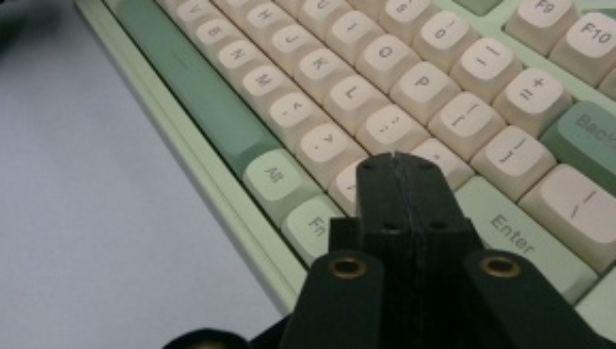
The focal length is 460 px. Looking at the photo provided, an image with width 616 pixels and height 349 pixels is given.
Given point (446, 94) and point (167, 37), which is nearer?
point (446, 94)

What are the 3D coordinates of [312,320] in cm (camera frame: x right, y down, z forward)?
(0.1, 1.9, 6.0)

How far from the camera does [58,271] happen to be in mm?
183

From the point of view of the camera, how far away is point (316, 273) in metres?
0.071

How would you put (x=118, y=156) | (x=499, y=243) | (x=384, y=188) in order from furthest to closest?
1. (x=118, y=156)
2. (x=499, y=243)
3. (x=384, y=188)

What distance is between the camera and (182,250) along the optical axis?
175 mm

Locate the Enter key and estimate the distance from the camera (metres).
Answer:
(514, 233), 0.116 metres

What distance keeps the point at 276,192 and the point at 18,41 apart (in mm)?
211

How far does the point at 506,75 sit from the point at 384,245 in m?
0.089

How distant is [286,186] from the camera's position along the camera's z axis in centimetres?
14.3

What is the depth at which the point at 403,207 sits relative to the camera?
0.085 meters

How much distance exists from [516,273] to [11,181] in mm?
218

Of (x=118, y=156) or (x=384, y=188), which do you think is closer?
(x=384, y=188)

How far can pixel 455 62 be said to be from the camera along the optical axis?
149 millimetres

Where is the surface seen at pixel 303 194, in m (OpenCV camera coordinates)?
(-0.001, 0.006, 0.141)

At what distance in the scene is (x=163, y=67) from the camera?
0.618ft

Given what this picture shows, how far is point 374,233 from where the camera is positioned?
7.8 cm
